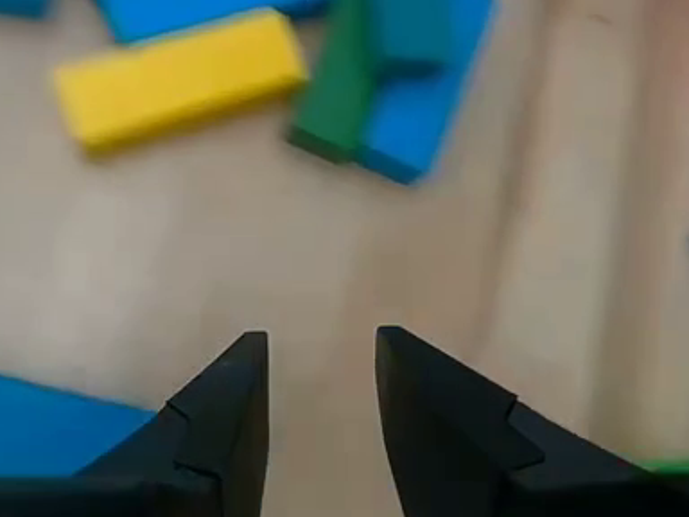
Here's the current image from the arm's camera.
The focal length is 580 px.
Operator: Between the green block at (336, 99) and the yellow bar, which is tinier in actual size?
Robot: The green block
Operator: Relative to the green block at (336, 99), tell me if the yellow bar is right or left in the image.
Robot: Left
